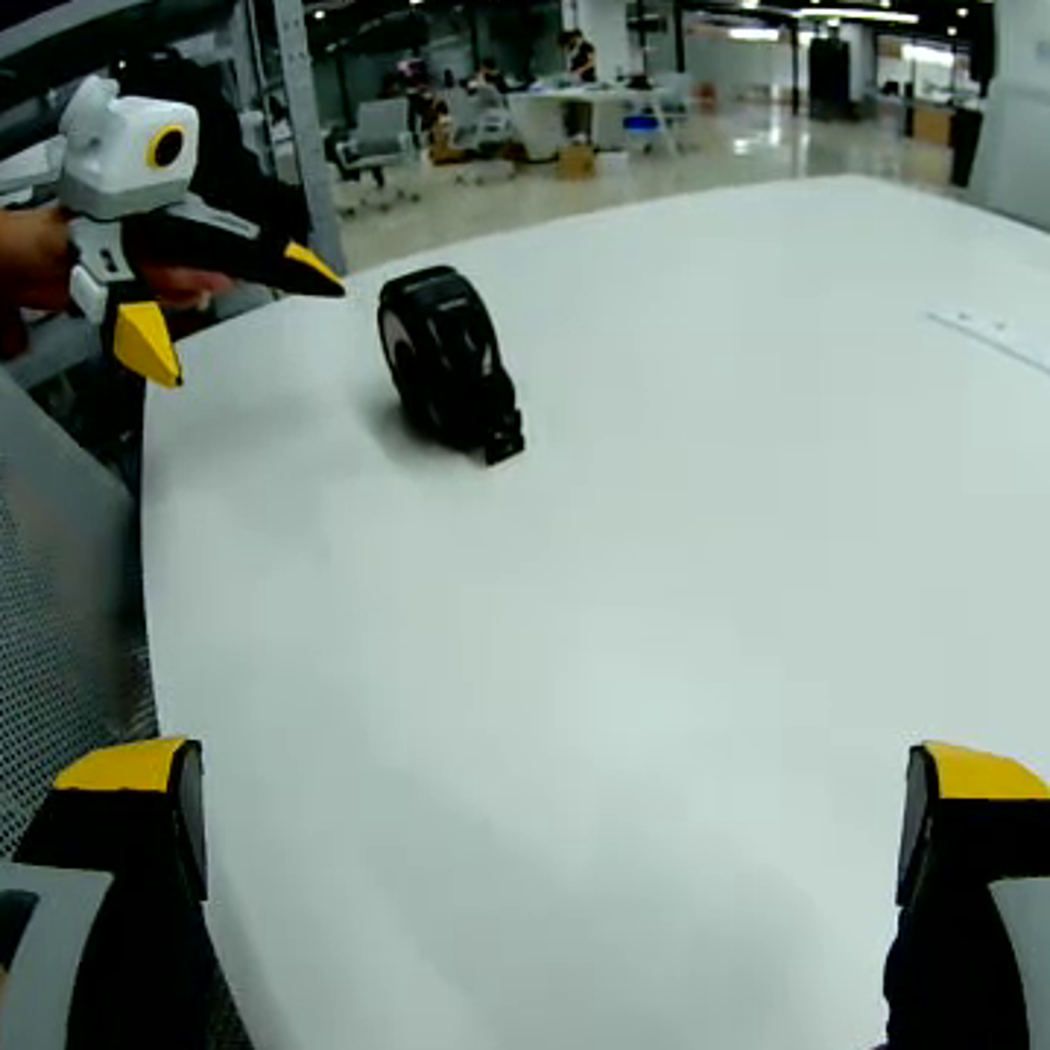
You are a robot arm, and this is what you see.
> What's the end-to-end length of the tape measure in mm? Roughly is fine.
105 millimeters
